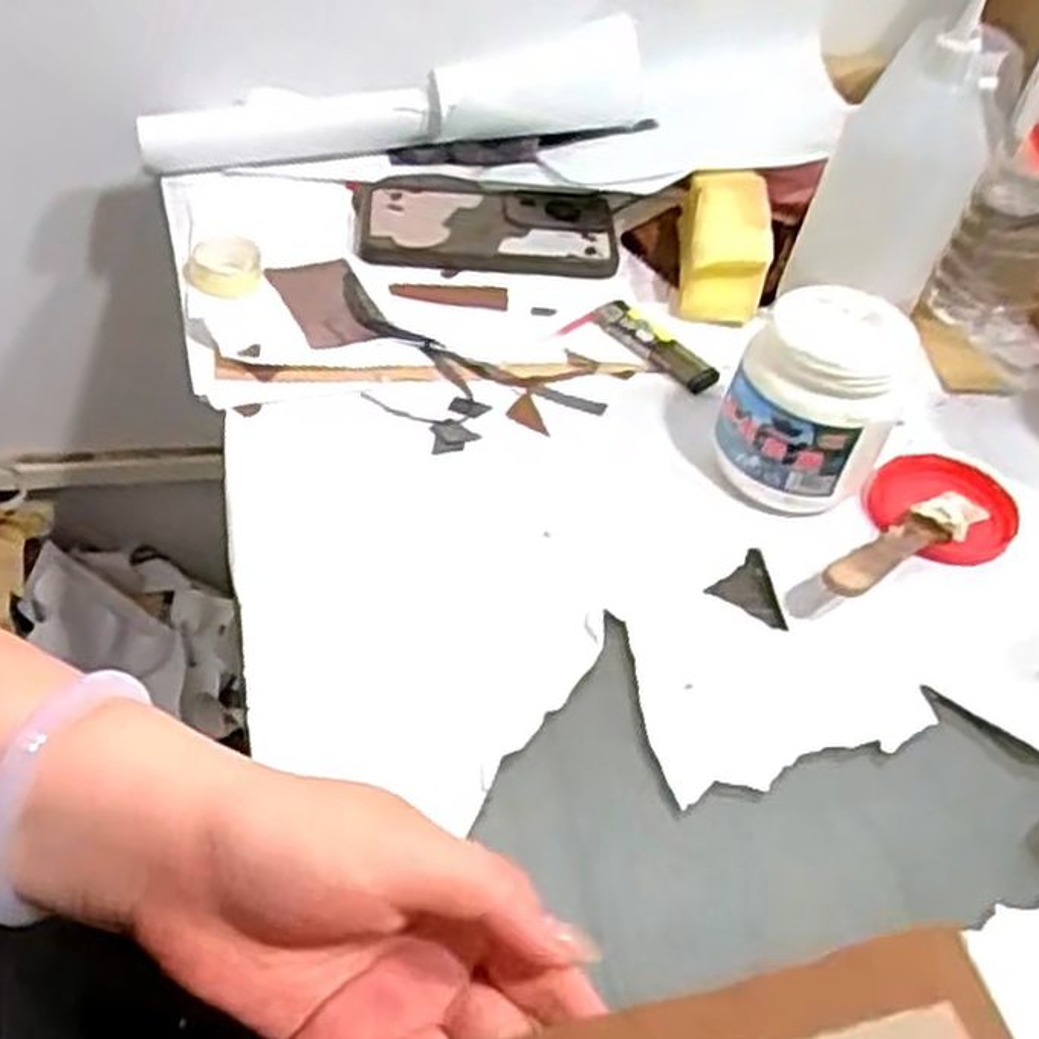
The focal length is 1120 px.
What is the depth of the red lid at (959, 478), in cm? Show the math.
Opposite edges: (864, 509), (1018, 509)
Actual span ≈ 7.8 cm
Span in the image = 1018 − 864 = 154 px
Distance from the camera = focal length × actual span / span in the image = 1120 × 7.8 / 154 = 56.7 cm
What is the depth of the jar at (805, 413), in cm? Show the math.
Opposite edges: (871, 295), (755, 503)
Actual span ≈ 11.8 cm
Span in the image = √((871 − 755)² + (503 − 295)²) = 238 px
Distance from the camera = focal length × actual span / span in the image = 1120 × 11.8 / 238 = 55.5 cm
